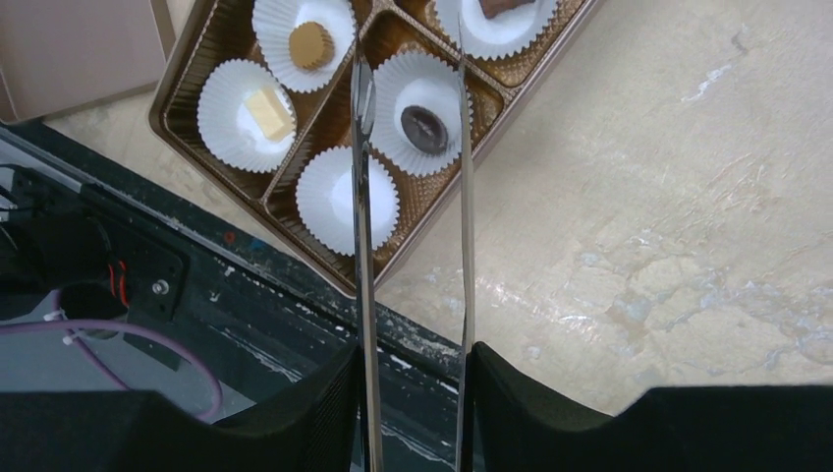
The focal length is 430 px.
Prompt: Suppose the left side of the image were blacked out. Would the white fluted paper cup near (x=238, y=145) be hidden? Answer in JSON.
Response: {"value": "yes"}

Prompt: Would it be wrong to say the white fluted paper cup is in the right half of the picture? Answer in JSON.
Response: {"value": "yes"}

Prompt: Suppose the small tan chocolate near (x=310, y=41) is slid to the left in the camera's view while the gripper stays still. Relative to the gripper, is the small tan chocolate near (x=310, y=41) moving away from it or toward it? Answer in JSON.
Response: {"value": "away from it"}

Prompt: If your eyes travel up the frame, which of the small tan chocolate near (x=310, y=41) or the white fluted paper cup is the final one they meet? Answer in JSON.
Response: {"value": "the small tan chocolate"}

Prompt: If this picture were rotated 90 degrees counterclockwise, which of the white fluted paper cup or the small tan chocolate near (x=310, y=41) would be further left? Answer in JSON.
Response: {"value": "the small tan chocolate"}

